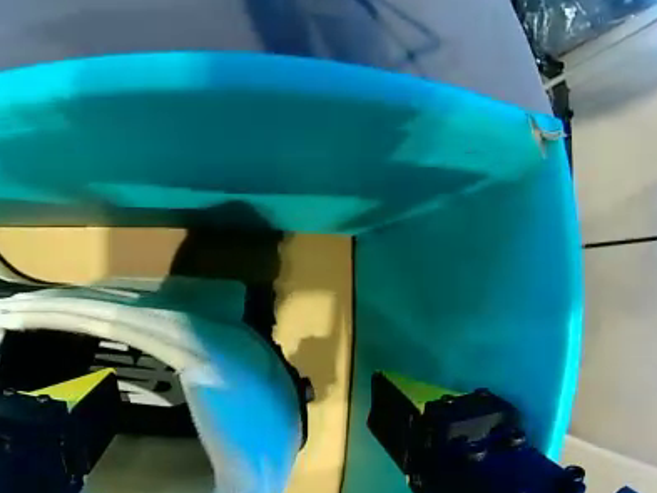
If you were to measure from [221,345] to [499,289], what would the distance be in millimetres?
79

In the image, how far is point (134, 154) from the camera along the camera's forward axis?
71 mm

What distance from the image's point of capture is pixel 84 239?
153 mm

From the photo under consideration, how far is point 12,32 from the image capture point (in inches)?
5.57

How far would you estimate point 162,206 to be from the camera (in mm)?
121

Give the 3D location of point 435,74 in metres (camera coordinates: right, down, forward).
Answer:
(0.087, -0.126, 0.237)

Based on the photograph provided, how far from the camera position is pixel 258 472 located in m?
0.06

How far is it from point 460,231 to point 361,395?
111 millimetres

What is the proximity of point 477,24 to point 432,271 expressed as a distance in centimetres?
27.8

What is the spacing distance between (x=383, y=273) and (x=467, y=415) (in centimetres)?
9.5

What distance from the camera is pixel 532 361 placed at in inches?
3.04

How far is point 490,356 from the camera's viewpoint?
9.3cm

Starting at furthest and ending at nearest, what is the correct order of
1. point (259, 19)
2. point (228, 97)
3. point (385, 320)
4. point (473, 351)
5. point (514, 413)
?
point (259, 19), point (385, 320), point (473, 351), point (514, 413), point (228, 97)

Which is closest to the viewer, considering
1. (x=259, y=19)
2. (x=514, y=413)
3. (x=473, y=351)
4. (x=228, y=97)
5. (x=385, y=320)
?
(x=228, y=97)

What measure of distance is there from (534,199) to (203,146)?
81 millimetres

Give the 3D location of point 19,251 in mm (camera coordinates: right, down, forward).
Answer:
(-167, 3, 138)

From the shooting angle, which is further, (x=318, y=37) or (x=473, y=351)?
(x=318, y=37)

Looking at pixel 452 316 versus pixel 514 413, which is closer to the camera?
pixel 514 413

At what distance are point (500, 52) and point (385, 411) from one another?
0.32 m

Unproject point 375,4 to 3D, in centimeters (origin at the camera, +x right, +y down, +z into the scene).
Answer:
(4.8, -18.6, 22.9)

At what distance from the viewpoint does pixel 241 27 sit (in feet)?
0.64

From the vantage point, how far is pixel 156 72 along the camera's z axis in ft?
0.15
